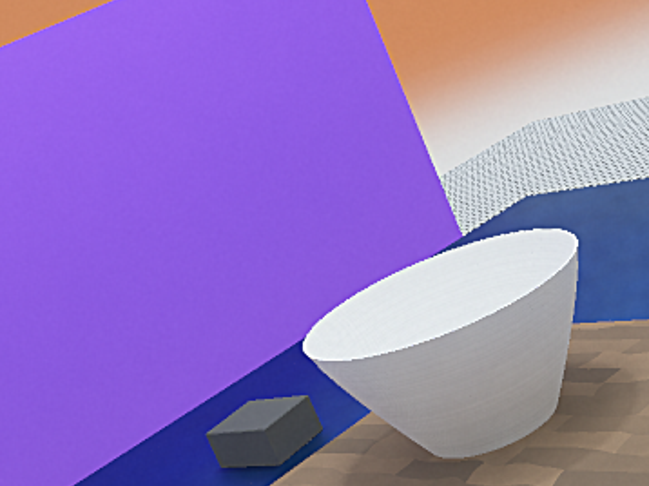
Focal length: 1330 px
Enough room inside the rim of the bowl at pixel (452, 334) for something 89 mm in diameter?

Yes.

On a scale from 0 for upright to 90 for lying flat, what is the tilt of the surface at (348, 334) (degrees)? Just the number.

24

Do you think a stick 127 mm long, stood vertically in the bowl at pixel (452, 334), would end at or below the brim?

No.

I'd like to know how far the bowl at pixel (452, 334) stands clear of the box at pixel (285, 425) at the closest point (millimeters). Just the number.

89

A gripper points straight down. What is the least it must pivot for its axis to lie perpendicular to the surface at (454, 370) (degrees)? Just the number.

65

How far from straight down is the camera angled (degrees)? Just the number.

79

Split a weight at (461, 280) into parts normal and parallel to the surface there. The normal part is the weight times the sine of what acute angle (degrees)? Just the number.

24

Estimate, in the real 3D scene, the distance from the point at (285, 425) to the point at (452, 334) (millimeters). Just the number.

232

